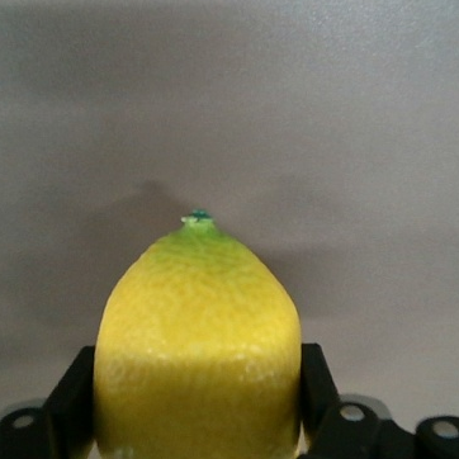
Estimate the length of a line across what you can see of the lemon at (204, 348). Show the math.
Physical size ~ 5.5 cm
Opposite edges: (95, 348), (299, 348)
Size in pixels = 299 - 95 = 204 px
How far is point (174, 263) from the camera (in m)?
0.138
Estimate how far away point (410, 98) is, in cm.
16.5
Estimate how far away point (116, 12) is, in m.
0.153
